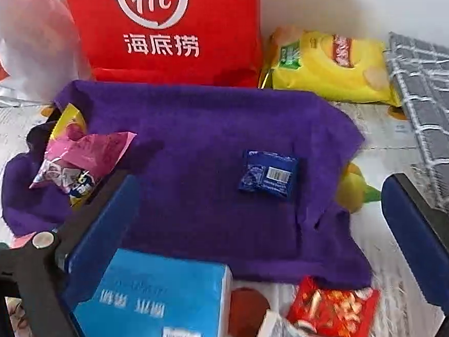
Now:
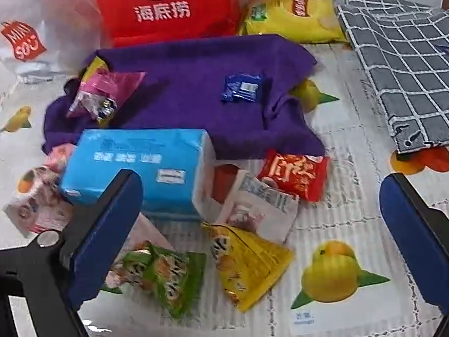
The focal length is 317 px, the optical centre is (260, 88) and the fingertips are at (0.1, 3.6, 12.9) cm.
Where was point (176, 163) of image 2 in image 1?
[187, 319]
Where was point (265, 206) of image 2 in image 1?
out of view
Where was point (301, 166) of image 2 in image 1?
[348, 307]
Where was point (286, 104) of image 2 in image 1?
[331, 215]
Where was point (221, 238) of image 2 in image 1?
out of view
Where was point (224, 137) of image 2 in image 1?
[245, 256]
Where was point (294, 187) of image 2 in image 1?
[337, 333]
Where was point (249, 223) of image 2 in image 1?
out of view
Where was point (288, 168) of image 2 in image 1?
[332, 310]
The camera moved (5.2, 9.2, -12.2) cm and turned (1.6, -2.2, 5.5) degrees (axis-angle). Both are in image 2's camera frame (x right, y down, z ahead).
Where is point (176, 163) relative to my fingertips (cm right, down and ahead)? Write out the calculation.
In image 1: (187, 319)
Lens distortion: too large to triangulate
Estimated depth ~ 28.3 cm
Right of the camera ~ -7.9 cm
Down from the camera ~ 7.0 cm
Offset = (right, down, depth) - fingertips = (-7.9, 7.0, 28.3) - (0.1, 3.6, 12.9) = (-8.0, 3.4, 15.4) cm
Between the fingers? no
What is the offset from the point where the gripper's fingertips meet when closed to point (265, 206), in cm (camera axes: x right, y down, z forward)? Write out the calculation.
In image 1: out of view, so can't triangulate
Estimated depth ~ 28.1 cm
Right of the camera ~ 0.5 cm
Down from the camera ~ 11.0 cm
Offset = (right, down, depth) - fingertips = (0.5, 11.0, 28.1) - (0.1, 3.6, 12.9) = (0.4, 7.4, 15.2) cm
Between the fingers? no
